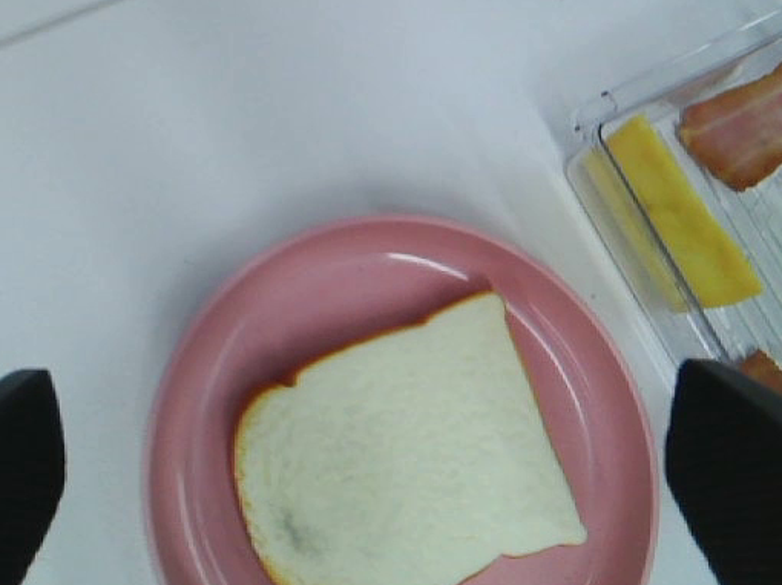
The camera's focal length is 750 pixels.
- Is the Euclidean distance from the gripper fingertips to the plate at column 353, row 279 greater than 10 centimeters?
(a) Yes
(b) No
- a
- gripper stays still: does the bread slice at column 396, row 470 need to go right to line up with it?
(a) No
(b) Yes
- a
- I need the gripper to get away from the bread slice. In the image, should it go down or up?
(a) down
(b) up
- b
